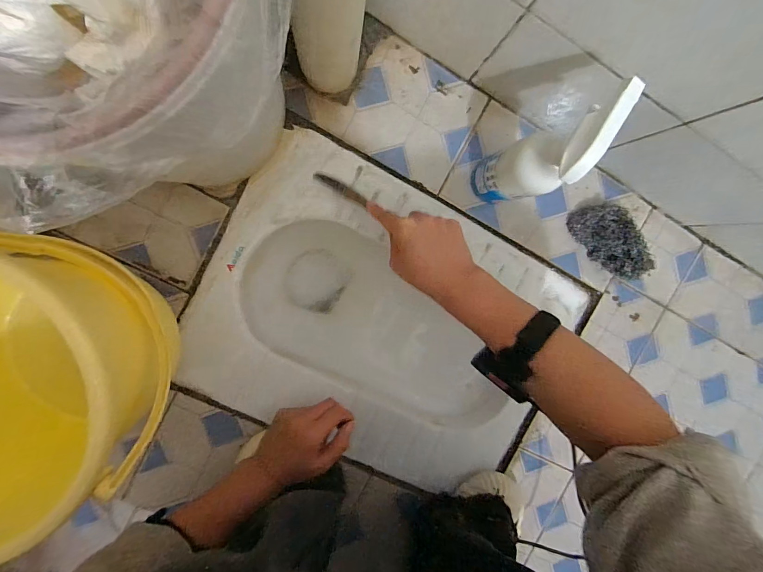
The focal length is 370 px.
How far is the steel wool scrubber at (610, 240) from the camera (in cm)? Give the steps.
Edge pixels: (587, 202), (638, 278)
Actual size ≈ 13.1 cm
Size in the image = √((638 − 587)² + (278 − 202)²) = 92 px
Distance from the camera = focal length × actual size / size in the image = 370 × 13.1 / 92 = 52.7 cm
